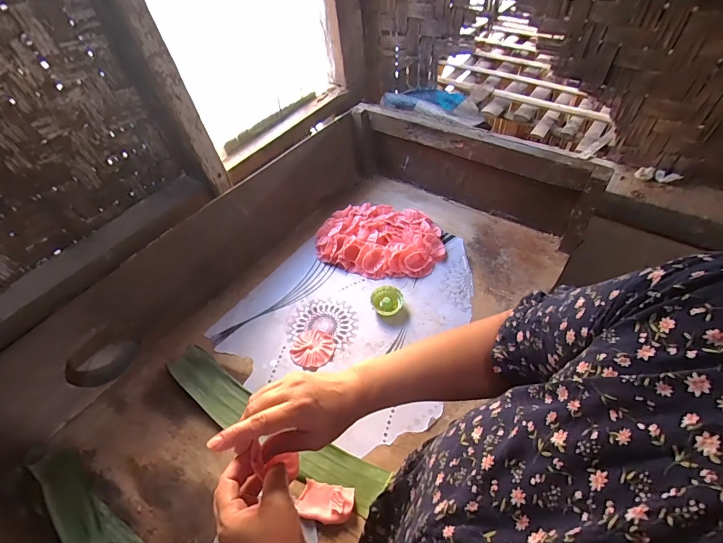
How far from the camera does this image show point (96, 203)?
2.280ft

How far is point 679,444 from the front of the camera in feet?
0.587

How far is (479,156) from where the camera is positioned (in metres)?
0.751

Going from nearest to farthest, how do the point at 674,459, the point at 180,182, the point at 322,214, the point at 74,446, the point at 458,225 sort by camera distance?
the point at 674,459
the point at 74,446
the point at 180,182
the point at 458,225
the point at 322,214

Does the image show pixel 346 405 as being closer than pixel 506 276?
Yes

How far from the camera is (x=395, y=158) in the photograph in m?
0.913

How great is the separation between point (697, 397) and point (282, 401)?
28.3 cm

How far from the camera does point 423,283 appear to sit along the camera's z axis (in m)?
0.743

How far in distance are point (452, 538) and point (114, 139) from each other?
77.3 cm

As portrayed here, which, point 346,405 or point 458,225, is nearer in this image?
point 346,405

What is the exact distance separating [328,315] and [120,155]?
0.484 m

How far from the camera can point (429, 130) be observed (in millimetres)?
789

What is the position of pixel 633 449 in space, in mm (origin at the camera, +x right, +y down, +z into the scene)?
(140, 91, 193)

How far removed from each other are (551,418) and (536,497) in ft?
0.155

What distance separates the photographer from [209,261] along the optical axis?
712 mm

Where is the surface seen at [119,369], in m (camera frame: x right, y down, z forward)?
(-0.456, 0.184, 0.706)

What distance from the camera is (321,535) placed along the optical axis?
493mm

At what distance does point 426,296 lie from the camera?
0.729 metres

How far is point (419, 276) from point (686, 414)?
1.909 feet

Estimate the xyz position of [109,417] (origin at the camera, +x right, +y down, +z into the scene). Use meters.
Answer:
(-0.416, 0.240, 0.619)

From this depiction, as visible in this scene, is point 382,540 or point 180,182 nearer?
point 382,540

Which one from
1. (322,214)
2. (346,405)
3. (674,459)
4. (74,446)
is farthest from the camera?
(322,214)

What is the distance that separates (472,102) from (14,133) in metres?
0.906
